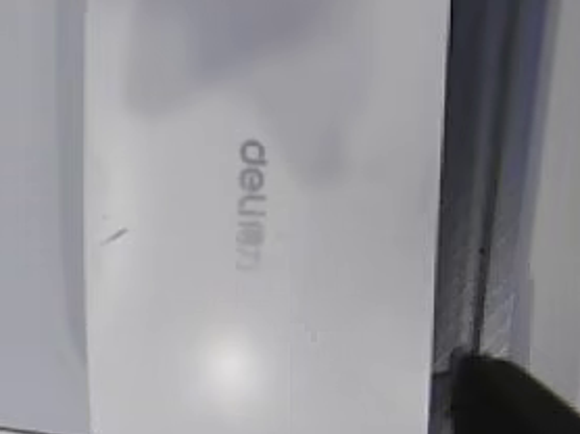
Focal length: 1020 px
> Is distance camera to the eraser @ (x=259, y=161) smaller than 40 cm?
yes
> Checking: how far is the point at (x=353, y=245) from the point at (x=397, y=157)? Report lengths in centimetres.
1.6 cm
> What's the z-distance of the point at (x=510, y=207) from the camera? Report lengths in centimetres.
20.3 cm
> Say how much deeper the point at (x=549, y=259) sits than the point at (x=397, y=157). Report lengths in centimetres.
4.3 cm
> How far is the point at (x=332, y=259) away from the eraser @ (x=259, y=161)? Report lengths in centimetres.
2.1 cm
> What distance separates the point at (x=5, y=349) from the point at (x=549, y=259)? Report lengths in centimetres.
11.7 cm
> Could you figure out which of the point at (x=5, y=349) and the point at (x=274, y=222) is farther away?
the point at (x=5, y=349)
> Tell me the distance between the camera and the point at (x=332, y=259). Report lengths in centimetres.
17.5 cm
